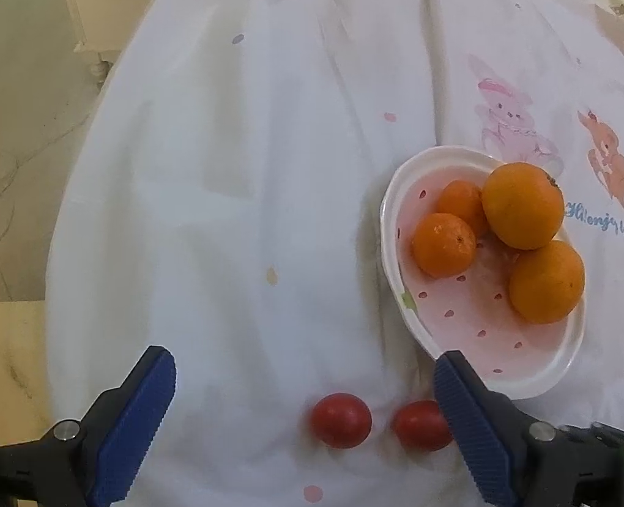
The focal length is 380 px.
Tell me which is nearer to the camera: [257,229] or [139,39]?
[257,229]

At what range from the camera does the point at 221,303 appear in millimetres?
194

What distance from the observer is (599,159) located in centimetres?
35.5

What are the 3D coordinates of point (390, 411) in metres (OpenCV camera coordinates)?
(0.048, 0.095, 0.209)

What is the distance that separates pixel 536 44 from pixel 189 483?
2.076 feet

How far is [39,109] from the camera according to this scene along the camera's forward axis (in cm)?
79.0

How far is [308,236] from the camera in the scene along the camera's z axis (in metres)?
0.231

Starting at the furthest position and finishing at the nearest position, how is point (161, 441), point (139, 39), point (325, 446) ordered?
point (139, 39), point (325, 446), point (161, 441)

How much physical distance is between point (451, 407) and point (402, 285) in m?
0.132

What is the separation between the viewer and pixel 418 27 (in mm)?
353

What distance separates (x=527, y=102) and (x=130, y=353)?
454mm

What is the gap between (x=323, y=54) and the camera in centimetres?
30.0

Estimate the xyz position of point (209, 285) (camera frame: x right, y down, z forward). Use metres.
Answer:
(-0.054, 0.017, 0.195)

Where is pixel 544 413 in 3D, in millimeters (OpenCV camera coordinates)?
(178, 122, 229)

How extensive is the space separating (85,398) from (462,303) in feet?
0.841

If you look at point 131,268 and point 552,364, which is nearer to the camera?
point 131,268

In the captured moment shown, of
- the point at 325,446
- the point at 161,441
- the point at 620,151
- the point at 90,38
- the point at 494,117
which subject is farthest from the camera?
the point at 90,38

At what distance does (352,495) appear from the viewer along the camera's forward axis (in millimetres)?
183

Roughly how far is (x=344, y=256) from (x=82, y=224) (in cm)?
18.0

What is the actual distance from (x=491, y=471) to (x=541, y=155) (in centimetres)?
36.2

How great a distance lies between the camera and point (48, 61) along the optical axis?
2.790ft

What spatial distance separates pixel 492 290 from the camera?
0.266 meters

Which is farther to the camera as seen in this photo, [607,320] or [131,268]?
[607,320]
